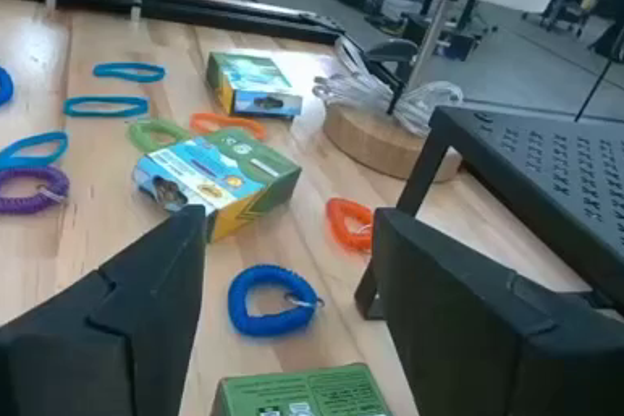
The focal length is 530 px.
The distance from the fingertips to the small green box seen at [320, 397] is fifteen centimetres.
The small printed box seen at [248, 83] is at a depth of fifty-two centimetres.
Relative to the end effector, the small printed box seen at [248, 83] falls on the left.
